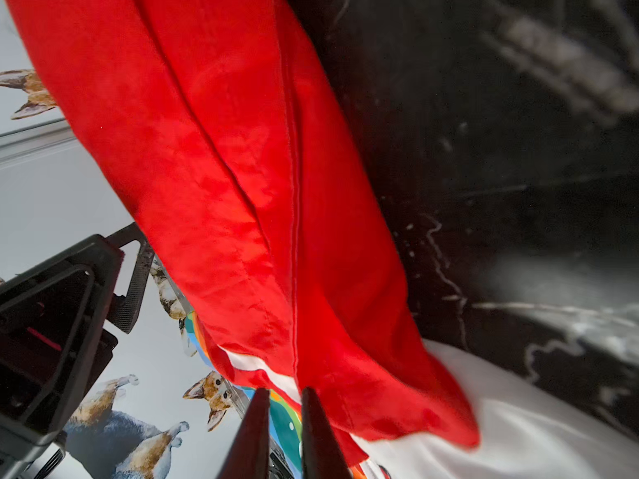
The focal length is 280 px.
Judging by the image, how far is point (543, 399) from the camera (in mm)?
83

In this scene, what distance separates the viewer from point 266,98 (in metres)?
0.07

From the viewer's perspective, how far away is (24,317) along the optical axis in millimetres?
123

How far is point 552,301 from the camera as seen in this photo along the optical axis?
0.07 m

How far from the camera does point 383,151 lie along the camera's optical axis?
0.08 metres

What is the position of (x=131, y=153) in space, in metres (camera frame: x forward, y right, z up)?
(0.100, -0.074, 0.031)

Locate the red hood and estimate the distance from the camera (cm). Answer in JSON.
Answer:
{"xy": [245, 186], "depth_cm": 8.8}

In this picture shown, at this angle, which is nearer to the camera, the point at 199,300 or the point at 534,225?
the point at 534,225

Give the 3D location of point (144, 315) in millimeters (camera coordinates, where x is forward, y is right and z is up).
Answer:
(613, -422, -171)

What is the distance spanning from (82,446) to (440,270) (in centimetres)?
82.1

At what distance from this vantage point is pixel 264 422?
0.07 metres

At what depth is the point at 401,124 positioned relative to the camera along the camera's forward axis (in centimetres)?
7.6

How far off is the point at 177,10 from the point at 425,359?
0.389 feet

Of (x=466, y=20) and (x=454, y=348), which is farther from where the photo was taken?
(x=454, y=348)

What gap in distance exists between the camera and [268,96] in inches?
2.91

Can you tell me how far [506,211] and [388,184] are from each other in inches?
1.18

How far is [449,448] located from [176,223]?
0.421 ft

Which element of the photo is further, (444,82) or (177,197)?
(177,197)
